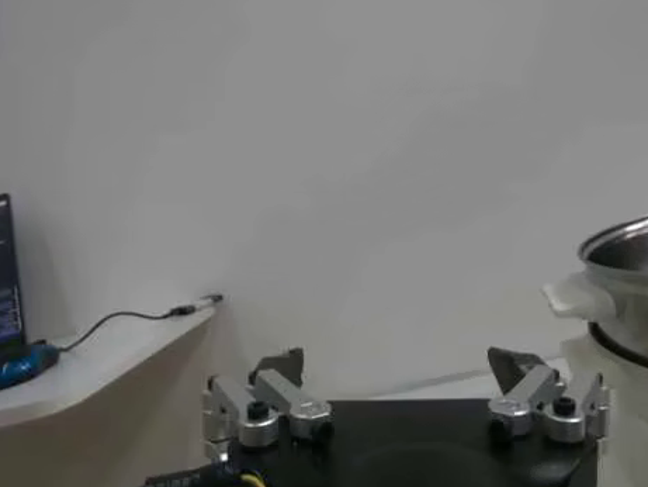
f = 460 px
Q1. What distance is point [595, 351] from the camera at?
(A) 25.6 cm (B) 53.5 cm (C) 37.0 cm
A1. C

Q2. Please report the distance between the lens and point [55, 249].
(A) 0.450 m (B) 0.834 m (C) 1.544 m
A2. B

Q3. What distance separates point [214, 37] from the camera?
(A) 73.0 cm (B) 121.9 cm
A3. A

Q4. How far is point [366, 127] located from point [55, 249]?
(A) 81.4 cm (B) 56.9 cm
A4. B

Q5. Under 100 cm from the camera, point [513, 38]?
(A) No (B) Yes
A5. B

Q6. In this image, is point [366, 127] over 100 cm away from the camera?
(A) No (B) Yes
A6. A

